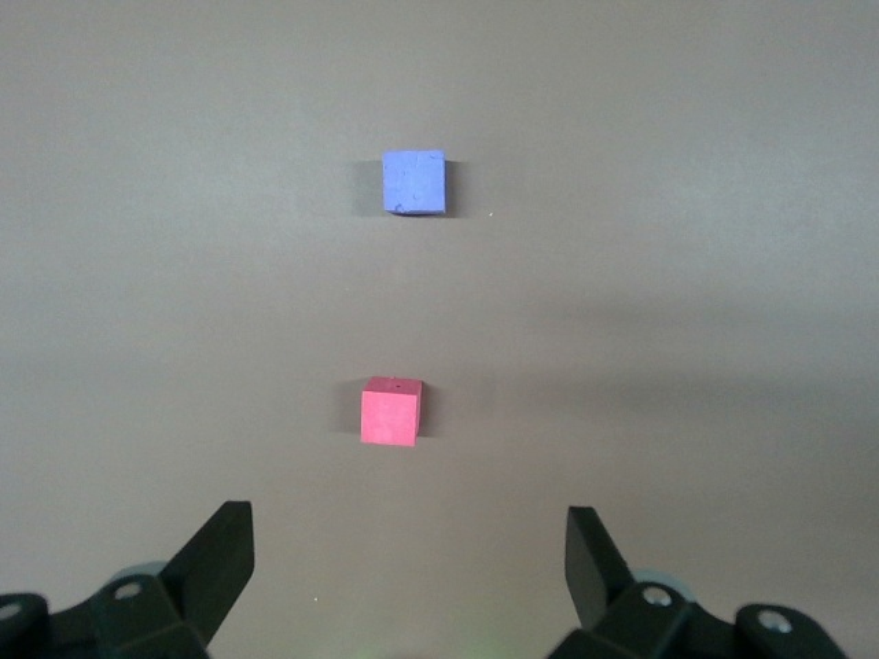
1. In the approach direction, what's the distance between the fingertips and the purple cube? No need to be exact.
0.38 m
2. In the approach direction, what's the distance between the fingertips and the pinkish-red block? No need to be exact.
0.41 m
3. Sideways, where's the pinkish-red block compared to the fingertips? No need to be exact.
left by 0.05 m
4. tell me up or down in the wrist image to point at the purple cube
up
